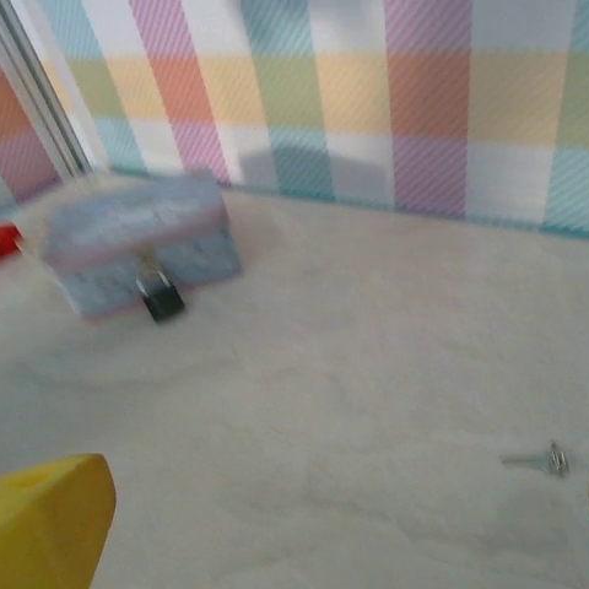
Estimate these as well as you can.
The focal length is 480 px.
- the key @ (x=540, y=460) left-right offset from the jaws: 0.123 meters to the right
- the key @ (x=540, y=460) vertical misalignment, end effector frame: 0.157 meters down
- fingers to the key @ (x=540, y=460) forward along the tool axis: 0.161 meters
